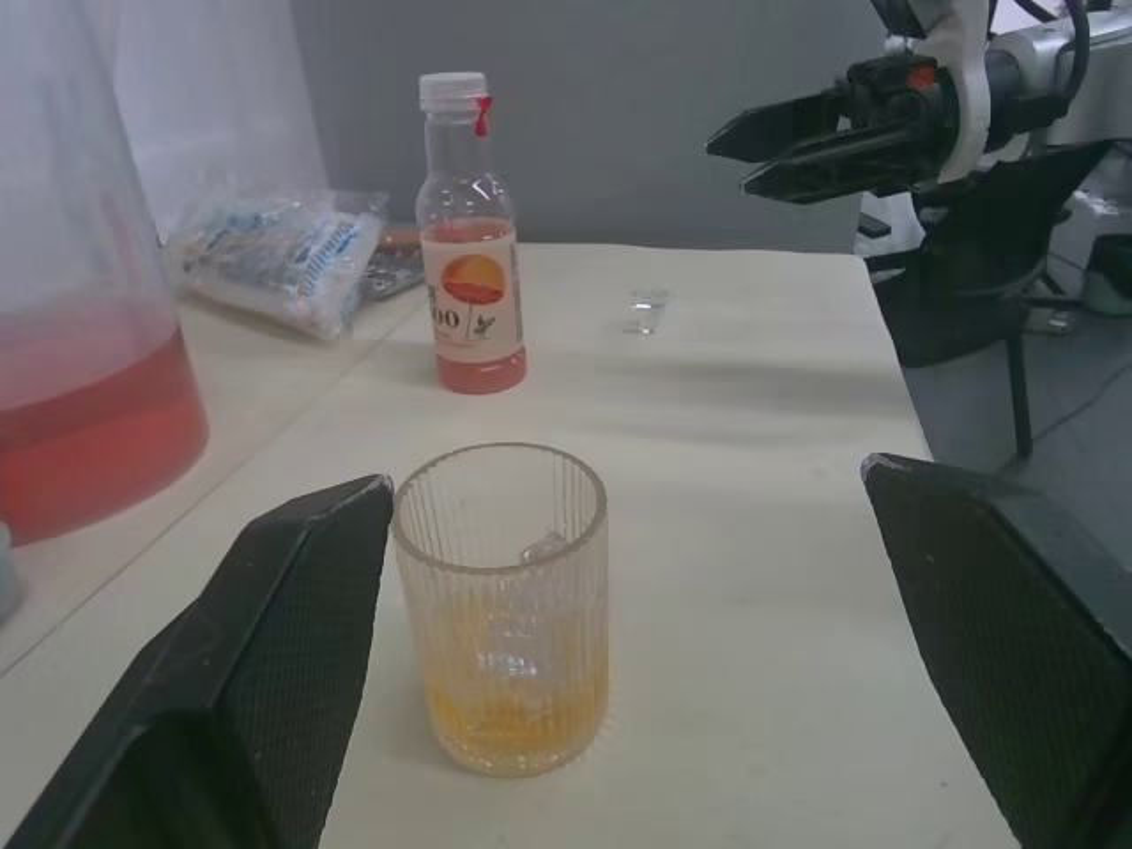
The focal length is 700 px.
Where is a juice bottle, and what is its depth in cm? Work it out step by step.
Position in the image: (466, 216)
Endpoints: (453, 72), (480, 393)
Span in pixels = √((480 - 453)² + (393 - 72)²) = 322 px
Real span ≈ 19.7 cm
Distance = focal length · real span / span in pixels = 700 · 19.7 / 322 = 42.8 cm
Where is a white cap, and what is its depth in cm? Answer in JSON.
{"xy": [446, 92], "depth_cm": 40.9}
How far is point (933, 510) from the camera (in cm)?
8.2
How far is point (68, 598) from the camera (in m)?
0.321
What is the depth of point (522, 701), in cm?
21.7
